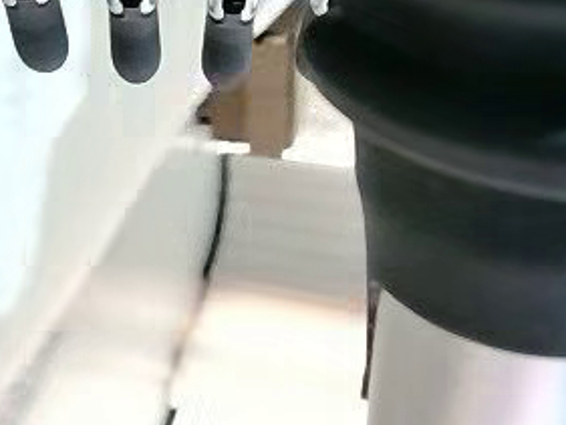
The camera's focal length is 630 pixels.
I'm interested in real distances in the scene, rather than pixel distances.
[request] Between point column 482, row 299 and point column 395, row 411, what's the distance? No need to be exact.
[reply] About 2 cm.
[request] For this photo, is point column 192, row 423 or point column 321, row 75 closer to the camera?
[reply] Point column 321, row 75, it seems.
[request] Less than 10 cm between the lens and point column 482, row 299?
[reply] yes
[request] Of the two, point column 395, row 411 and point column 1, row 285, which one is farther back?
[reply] Point column 1, row 285 sits farther back.
